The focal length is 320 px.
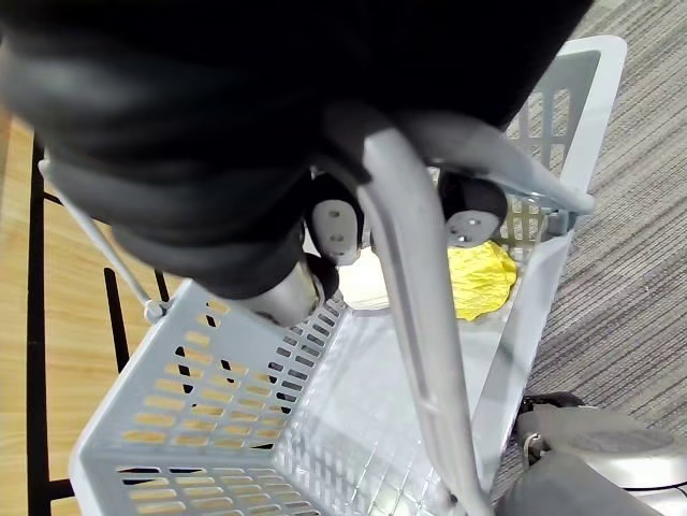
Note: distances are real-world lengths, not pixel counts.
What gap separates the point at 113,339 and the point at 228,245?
0.536 metres

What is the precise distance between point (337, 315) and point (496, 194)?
1.004 feet

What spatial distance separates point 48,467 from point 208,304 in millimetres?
245

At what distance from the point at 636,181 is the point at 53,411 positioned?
908 mm

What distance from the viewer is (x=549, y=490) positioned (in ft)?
0.586

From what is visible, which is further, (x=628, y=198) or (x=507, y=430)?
(x=628, y=198)

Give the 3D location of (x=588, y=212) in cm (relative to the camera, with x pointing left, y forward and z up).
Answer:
(-11.2, 14.3, 2.6)

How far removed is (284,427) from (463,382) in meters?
0.338

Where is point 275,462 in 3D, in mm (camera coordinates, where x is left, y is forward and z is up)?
(66, 355, -211)

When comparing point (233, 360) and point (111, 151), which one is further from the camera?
point (233, 360)

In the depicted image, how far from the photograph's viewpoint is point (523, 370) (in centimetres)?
15.4

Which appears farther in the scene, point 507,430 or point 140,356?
point 140,356

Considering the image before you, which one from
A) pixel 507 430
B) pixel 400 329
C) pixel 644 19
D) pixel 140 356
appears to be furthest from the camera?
pixel 644 19

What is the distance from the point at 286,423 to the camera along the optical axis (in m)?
0.370

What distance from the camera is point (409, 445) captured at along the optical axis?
0.302 m

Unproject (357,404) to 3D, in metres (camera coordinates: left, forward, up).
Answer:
(-0.024, 0.346, -0.143)

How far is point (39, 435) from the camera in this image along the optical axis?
0.326 meters

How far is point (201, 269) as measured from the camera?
0.229ft

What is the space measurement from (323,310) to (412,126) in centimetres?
31.5

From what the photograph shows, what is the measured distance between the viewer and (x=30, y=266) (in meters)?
0.455

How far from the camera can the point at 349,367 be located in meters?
0.366

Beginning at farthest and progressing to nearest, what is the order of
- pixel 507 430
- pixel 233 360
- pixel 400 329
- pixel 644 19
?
pixel 644 19, pixel 233 360, pixel 507 430, pixel 400 329

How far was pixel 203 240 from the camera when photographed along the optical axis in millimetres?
62
